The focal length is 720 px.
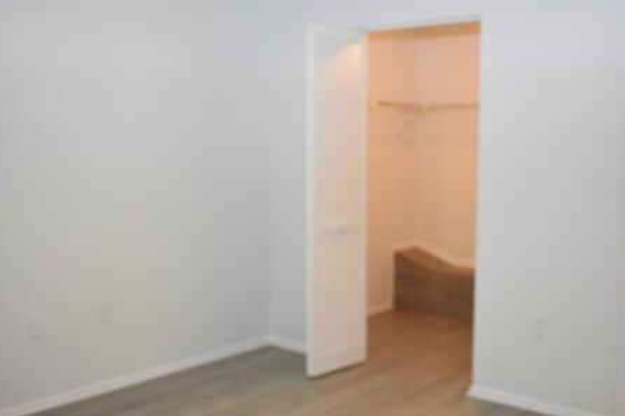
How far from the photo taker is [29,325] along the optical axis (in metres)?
3.76

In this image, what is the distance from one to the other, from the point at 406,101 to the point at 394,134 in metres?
0.33

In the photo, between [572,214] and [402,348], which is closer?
[572,214]

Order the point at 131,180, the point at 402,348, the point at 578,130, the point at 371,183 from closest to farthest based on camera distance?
the point at 578,130, the point at 131,180, the point at 402,348, the point at 371,183

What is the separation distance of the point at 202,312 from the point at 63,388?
100cm

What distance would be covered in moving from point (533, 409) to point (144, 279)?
7.56ft

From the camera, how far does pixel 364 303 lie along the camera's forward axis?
4.59 m

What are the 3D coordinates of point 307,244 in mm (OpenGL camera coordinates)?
(-28, -218, -4261)

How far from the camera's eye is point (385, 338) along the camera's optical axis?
16.9ft

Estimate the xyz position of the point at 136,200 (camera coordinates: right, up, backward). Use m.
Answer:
(-1.01, 0.04, -4.20)

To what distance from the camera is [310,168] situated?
164 inches

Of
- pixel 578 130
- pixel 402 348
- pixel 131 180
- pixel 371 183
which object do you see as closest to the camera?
pixel 578 130

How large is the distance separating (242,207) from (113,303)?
3.58 feet

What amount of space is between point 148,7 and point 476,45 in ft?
9.55

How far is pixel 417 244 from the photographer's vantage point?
6318 millimetres

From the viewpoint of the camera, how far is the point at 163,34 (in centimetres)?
429

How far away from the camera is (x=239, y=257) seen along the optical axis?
483 cm

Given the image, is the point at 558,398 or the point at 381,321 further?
the point at 381,321

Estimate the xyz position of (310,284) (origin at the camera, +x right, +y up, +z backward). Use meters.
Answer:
(-0.01, -0.45, -4.25)

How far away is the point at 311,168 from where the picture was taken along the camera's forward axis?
417cm

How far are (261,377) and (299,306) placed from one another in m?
0.69

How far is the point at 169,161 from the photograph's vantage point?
435 centimetres
